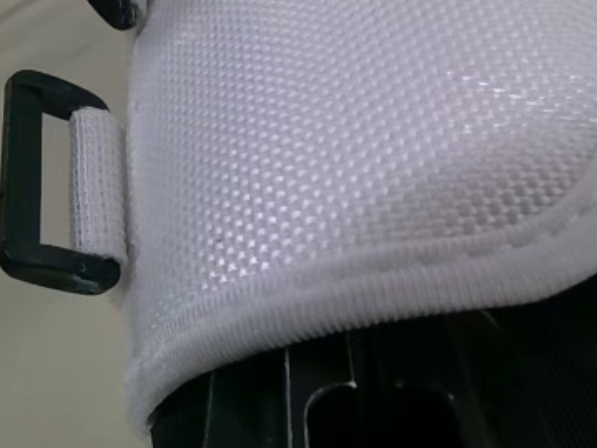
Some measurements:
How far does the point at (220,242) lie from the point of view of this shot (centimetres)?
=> 6.8 cm.
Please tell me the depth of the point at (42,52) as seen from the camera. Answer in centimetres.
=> 18.3 cm.
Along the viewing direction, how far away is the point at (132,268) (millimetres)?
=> 87 mm.
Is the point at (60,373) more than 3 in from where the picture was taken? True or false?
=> True.
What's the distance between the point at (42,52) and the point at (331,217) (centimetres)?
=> 15.1 cm.
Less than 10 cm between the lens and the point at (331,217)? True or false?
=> True.
